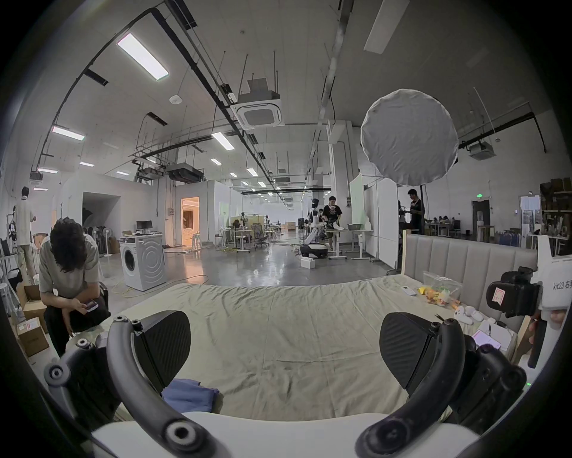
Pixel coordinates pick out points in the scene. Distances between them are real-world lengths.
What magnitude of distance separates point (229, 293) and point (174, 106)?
6.48m

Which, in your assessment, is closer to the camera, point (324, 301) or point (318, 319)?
point (318, 319)

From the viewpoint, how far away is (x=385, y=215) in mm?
3034

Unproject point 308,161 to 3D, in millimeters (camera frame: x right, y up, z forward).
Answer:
(1098, 3348, 7896)

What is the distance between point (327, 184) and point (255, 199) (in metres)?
3.44

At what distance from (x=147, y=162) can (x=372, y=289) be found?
7.90 metres

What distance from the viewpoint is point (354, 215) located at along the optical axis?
4.48m

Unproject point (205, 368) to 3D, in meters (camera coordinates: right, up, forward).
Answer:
(-0.273, -0.468, 0.401)

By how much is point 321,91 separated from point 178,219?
7.65m

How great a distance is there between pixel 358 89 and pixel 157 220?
9142 millimetres

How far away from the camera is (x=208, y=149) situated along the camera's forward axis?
6.71 metres

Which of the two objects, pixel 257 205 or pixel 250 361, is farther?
pixel 257 205

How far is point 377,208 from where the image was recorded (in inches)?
137.07

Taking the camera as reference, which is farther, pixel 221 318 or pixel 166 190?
pixel 166 190

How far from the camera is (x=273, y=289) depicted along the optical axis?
46.56 inches

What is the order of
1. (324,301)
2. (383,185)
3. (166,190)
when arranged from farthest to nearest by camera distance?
(166,190) → (383,185) → (324,301)

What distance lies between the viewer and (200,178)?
6841mm

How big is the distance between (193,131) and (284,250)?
5.88 m

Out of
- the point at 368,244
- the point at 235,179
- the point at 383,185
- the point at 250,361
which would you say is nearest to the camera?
the point at 250,361

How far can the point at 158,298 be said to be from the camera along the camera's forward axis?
903mm

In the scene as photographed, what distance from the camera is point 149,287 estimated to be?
1.95 m

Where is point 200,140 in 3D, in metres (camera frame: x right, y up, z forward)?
(-2.689, 2.790, 4.386)

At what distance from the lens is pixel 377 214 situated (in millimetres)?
3489
